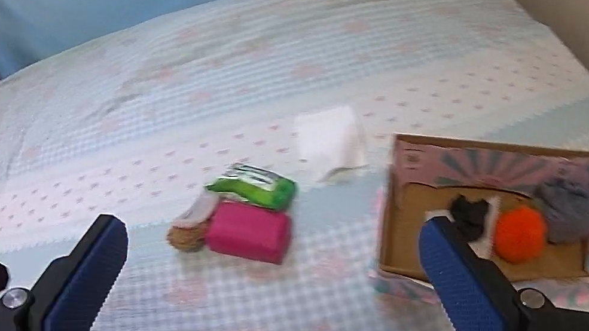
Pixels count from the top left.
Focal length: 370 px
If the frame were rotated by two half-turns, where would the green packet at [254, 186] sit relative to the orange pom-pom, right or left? left
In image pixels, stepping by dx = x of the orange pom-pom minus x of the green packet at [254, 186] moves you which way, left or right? right
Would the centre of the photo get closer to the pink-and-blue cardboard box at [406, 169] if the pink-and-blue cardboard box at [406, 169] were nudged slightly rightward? no
